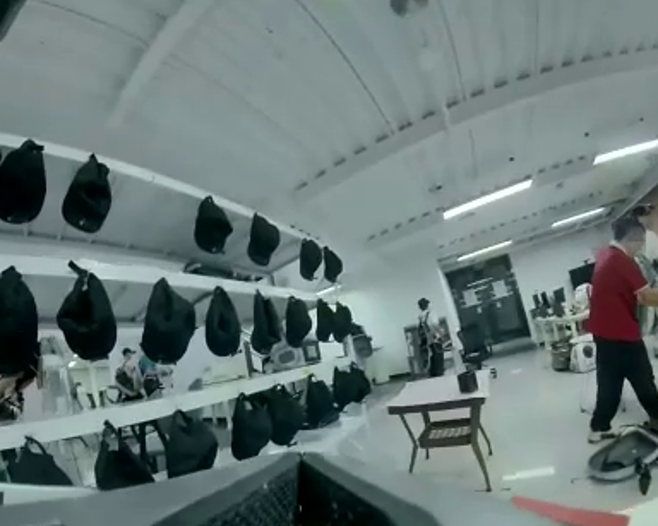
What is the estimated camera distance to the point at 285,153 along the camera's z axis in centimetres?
243.2

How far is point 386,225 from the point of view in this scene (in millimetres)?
4364

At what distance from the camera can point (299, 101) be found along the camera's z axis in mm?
1964

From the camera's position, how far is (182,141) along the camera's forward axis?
1.917m

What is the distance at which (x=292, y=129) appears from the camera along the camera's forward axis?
2.198 m

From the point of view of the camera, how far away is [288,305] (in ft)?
4.213

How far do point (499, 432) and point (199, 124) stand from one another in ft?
12.069

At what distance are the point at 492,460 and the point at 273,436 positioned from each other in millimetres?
1793

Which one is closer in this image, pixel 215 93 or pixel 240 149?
pixel 215 93

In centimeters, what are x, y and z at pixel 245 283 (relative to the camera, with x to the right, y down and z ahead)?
(-36.8, 8.3, 111.1)

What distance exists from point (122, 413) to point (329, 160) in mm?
2693

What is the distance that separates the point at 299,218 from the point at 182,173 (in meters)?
1.470

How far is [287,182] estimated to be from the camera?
2831 millimetres

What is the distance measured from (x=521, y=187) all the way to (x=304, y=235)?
2.970m

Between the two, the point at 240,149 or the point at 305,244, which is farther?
the point at 240,149

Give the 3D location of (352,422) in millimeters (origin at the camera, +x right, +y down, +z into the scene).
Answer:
(170, 1019, 1458)

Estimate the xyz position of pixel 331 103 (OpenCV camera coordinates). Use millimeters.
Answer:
(39, -1309, 2056)

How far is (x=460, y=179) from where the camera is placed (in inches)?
134.98

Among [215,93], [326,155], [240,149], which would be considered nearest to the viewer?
[215,93]

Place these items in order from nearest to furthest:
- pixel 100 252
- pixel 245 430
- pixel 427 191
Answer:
1. pixel 245 430
2. pixel 100 252
3. pixel 427 191

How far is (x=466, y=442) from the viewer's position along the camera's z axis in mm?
1301

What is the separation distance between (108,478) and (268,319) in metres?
0.814
